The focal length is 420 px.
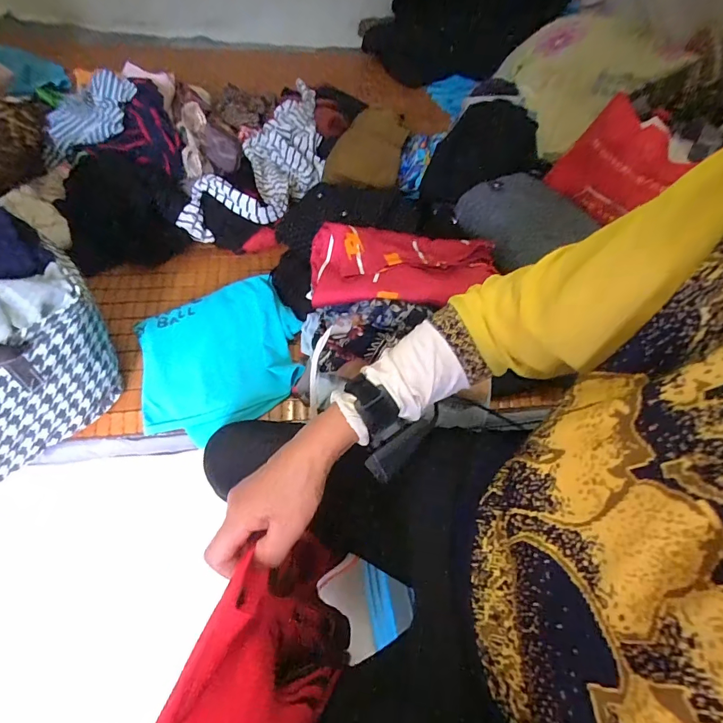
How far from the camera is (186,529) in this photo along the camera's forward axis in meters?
0.96

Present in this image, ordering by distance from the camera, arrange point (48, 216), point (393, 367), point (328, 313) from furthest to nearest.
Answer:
1. point (48, 216)
2. point (328, 313)
3. point (393, 367)

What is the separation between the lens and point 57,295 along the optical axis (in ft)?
1.59

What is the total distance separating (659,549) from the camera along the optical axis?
21.4cm

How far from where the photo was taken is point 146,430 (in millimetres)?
621

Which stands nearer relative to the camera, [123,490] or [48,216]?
[48,216]

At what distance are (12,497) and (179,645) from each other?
48.0cm

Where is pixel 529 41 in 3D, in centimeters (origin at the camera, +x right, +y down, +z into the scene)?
(53.5, -102.2, 134.1)

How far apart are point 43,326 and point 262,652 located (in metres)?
0.42

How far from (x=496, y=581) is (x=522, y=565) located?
0.198 feet

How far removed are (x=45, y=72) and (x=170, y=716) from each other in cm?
144.3

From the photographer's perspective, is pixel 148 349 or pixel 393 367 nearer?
pixel 393 367

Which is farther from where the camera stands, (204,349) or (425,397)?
(204,349)

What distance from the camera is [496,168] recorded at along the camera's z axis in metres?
0.95

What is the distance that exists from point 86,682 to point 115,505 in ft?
1.09

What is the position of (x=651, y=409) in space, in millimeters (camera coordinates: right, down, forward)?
(160, 26, 231)

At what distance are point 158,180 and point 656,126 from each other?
86.2 cm

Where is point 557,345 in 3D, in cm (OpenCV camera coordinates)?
(15.1, -1.2, 32.2)

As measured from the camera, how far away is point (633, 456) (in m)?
0.23

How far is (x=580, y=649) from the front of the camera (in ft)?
0.79

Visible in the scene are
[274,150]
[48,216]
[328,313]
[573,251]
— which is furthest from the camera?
[274,150]

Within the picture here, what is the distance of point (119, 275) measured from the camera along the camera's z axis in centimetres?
78.9

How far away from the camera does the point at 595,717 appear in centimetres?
22.4
